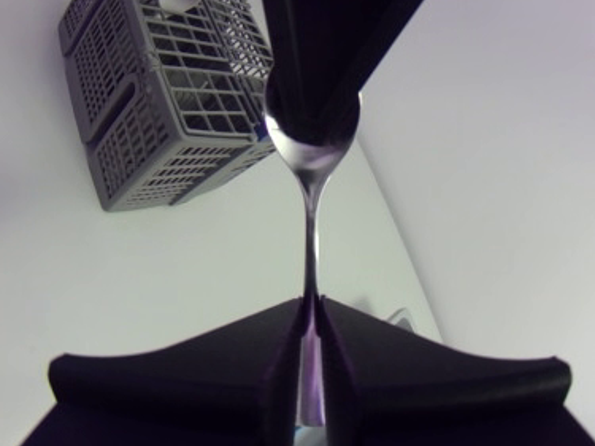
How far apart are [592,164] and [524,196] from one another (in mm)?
155

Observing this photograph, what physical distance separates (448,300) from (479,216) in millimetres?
188

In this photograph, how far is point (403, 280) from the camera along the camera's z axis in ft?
2.115

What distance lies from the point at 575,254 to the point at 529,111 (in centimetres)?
28.6

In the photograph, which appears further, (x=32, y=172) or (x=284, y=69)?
(x=32, y=172)

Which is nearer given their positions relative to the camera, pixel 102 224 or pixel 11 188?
pixel 11 188

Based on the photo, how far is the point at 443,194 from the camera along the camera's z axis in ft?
2.183

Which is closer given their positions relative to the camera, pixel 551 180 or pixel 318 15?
pixel 318 15

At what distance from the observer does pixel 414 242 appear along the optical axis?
0.714 m

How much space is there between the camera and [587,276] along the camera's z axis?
0.523 m

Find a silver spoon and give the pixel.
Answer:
[310, 215]

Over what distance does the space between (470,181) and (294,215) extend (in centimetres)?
38.4

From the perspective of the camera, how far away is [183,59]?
0.692 ft

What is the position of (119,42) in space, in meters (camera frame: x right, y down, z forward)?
(-0.124, -0.123, 0.204)

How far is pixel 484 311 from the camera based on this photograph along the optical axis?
2.139 ft

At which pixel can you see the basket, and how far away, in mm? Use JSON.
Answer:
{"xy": [164, 78], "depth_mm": 188}

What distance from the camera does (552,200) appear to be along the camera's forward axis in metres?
0.548

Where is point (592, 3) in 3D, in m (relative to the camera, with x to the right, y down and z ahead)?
(0.555, -0.414, 0.411)

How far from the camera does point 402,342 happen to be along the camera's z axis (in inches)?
2.43
